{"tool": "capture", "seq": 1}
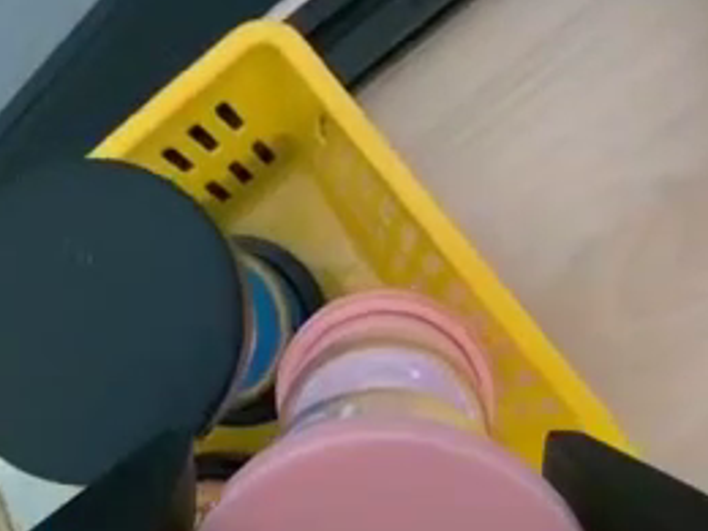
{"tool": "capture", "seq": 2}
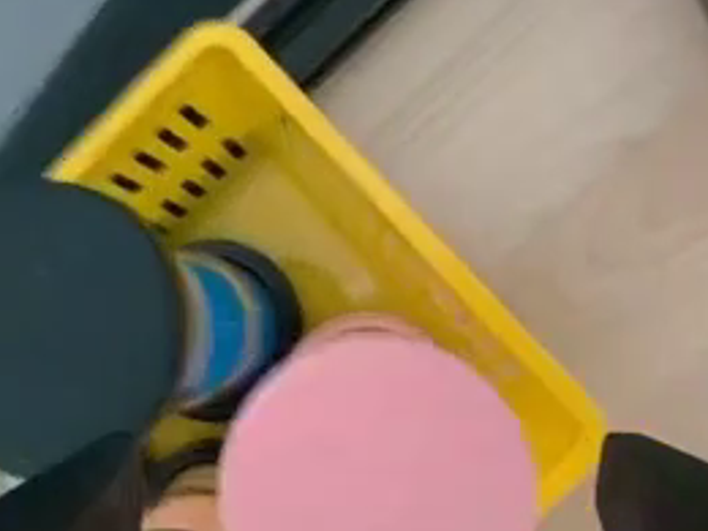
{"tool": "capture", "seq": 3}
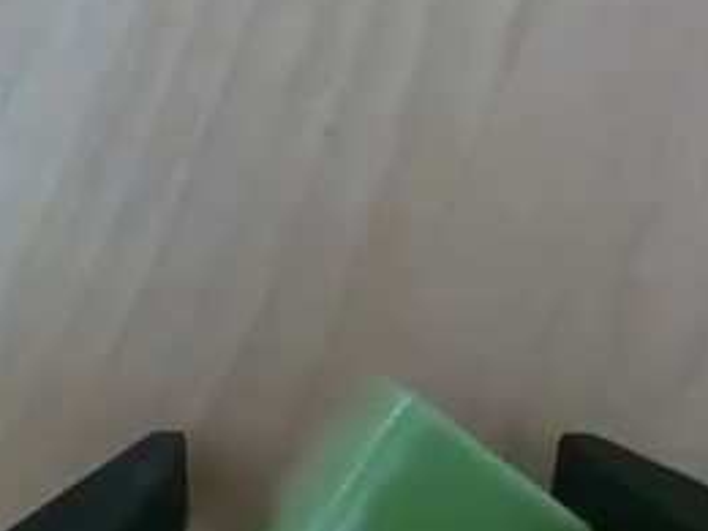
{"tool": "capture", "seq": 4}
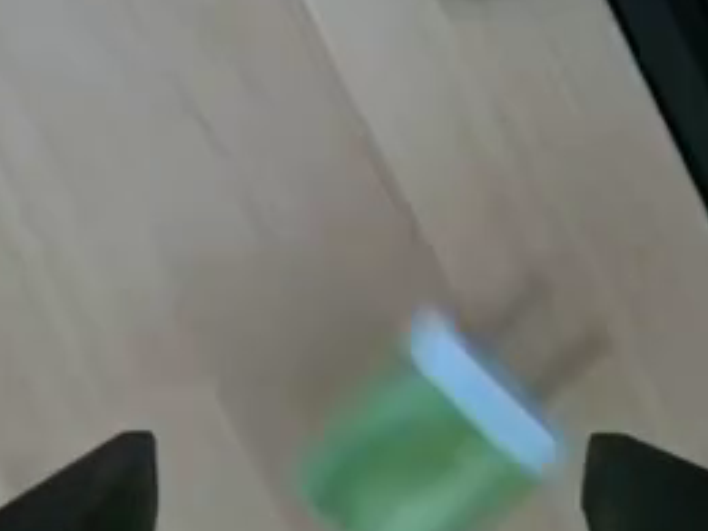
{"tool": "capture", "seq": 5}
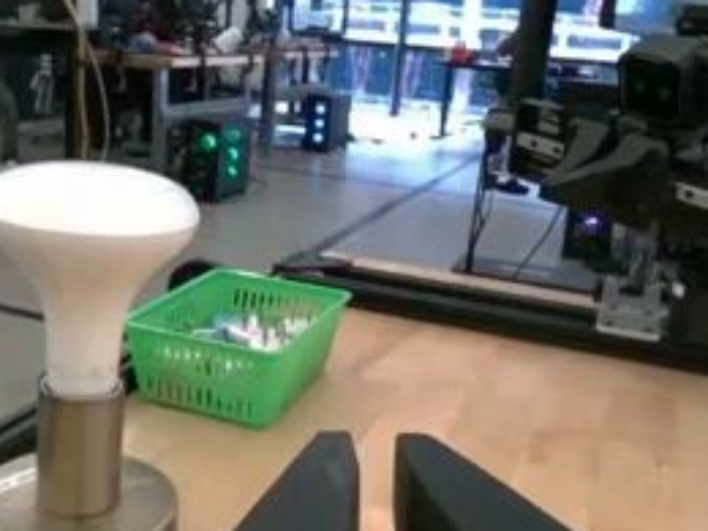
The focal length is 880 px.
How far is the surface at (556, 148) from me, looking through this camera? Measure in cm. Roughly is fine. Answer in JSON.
{"answer_cm": 63}
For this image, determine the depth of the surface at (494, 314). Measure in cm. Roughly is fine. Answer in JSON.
{"answer_cm": 77}
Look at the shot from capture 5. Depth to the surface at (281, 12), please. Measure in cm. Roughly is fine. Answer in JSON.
{"answer_cm": 514}
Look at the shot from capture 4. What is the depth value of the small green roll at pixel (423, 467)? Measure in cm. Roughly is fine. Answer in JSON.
{"answer_cm": 12}
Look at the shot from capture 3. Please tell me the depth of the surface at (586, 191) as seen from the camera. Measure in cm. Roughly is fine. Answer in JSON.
{"answer_cm": 11}
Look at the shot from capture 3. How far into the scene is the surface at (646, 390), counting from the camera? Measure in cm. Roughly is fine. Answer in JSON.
{"answer_cm": 11}
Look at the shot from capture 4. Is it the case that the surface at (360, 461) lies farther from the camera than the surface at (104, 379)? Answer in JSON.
{"answer": false}
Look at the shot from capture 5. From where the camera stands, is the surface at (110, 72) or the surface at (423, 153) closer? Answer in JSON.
{"answer": "surface at (110, 72)"}
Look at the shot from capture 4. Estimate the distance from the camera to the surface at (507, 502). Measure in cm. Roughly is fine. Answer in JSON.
{"answer_cm": 15}
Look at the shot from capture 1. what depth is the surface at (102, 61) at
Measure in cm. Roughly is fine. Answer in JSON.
{"answer_cm": 63}
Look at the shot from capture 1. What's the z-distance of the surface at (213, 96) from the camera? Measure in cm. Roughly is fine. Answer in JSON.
{"answer_cm": 17}
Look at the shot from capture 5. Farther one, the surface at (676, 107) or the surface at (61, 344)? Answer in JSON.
{"answer": "surface at (676, 107)"}
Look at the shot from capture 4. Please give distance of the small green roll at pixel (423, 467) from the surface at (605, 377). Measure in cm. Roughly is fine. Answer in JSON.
{"answer_cm": 4}
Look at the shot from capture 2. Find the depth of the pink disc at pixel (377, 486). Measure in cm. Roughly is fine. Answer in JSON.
{"answer_cm": 14}
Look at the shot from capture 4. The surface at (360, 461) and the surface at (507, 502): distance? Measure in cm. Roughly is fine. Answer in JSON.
{"answer_cm": 4}
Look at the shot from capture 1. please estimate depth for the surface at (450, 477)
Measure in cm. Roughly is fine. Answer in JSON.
{"answer_cm": 8}
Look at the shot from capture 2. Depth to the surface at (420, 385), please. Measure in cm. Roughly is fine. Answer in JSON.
{"answer_cm": 14}
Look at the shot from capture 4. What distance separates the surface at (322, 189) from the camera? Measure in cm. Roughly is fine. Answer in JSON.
{"answer_cm": 15}
